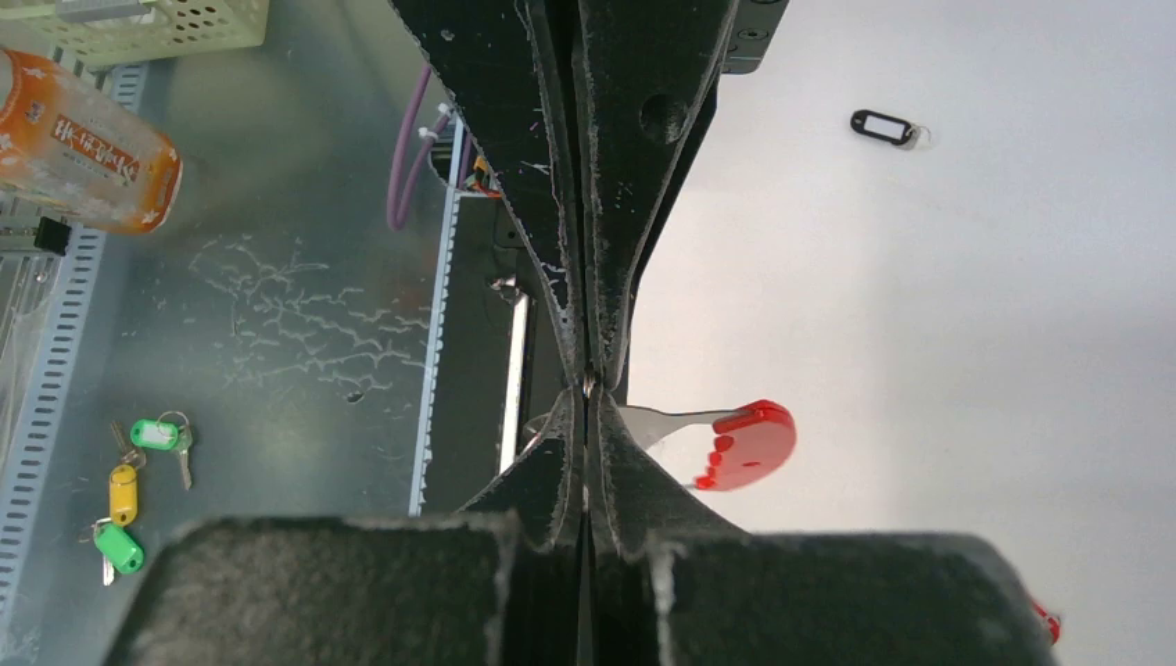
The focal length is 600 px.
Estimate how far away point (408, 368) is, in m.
0.485
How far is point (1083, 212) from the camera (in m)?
0.445
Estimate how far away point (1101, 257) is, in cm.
43.6
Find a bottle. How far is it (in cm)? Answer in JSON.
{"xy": [92, 165], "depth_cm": 46.7}
